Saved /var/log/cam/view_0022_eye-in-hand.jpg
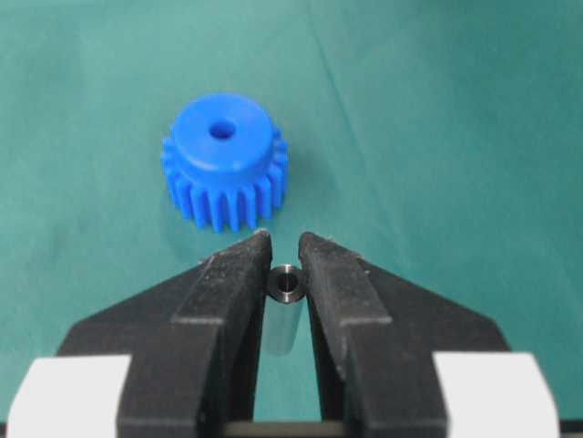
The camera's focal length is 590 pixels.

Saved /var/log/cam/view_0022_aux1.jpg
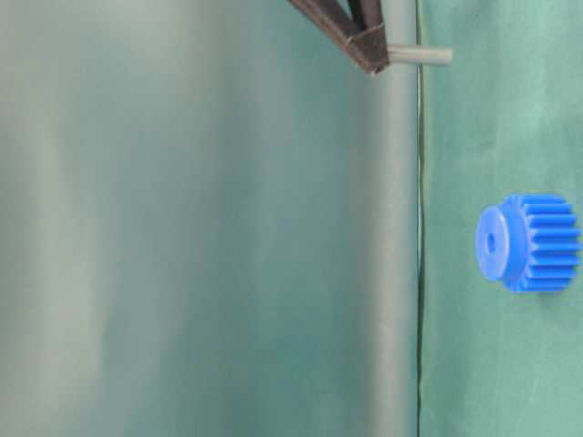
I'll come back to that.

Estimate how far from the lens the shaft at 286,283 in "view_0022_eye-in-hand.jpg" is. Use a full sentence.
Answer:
Relative to the camera, the shaft at 286,283 in "view_0022_eye-in-hand.jpg" sits at a depth of 159 mm.
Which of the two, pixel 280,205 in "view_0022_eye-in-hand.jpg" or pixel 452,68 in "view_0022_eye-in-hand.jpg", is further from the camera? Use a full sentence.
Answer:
Of the pair pixel 280,205 in "view_0022_eye-in-hand.jpg" and pixel 452,68 in "view_0022_eye-in-hand.jpg", the one farther out is pixel 452,68 in "view_0022_eye-in-hand.jpg".
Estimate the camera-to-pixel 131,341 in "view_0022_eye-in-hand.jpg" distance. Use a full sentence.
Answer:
Pixel 131,341 in "view_0022_eye-in-hand.jpg" sits 79 mm from the camera.
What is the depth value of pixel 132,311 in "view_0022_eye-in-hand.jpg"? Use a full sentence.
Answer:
The camera is separated from pixel 132,311 in "view_0022_eye-in-hand.jpg" by 89 mm.
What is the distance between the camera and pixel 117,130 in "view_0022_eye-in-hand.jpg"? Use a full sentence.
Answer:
The distance from the camera to pixel 117,130 in "view_0022_eye-in-hand.jpg" is 348 mm.
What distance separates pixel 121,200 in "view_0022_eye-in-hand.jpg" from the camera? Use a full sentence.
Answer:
Pixel 121,200 in "view_0022_eye-in-hand.jpg" is at a depth of 320 mm.
